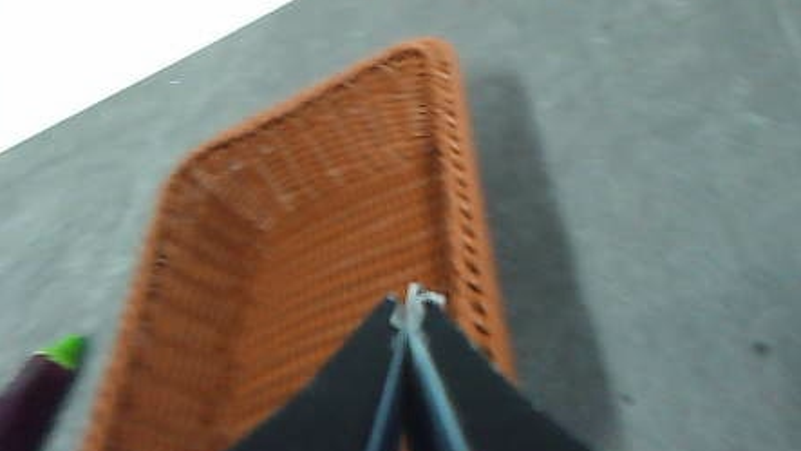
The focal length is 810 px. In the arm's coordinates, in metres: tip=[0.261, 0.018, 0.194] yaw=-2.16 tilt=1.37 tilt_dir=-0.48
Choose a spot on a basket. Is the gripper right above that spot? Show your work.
Basket: pixel (311, 252)
Going straight down, the gripper lands: below the picture
Error right in the picture ≈ -0.141 m
Error up in the picture ≈ 0.246 m
Picture right, in the arm's axes = (cos(yaw), sin(yaw)) = (cos(-2.16), sin(-2.16)) = (-0.556, -0.831)
Picture up, in the arm's axes = (-sin(yaw), cos(yaw)) = (0.831, -0.556)
Move = error right × picture right + error up × picture up = -0.141 × (-0.556, -0.831) + 0.246 × (0.831, -0.556) = (0.283, -0.020) m
Target = tip + move = (0.261, 0.018) + (0.283, -0.020) = (0.544, -0.002) m
Distance to move = √(0.283² + (-0.020)²) = 0.284 m
Lined up (within 0.02 m)? 0.284 ≥ 0.02, so no
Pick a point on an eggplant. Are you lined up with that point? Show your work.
Eggplant: pixel (6, 422)
Going straight down, the gripper lands: below the picture
Error right in the picture ≈ -0.313 m
Error up in the picture ≈ 0.185 m
Picture right, in the arm's axes = (cos(yaw), sin(yaw)) = (cos(-2.16), sin(-2.16)) = (-0.556, -0.831)
Picture up, in the arm's axes = (-sin(yaw), cos(yaw)) = (0.831, -0.556)
Move = error right × picture right + error up × picture up = -0.313 × (-0.556, -0.831) + 0.185 × (0.831, -0.556) = (0.328, 0.157) m
Target = tip + move = (0.261, 0.018) + (0.328, 0.157) = (0.589, 0.175) m
Distance to move = √(0.328² + 0.157²) = 0.364 m
Lined up (within 0.02 m)? 0.364 ≥ 0.02, so no
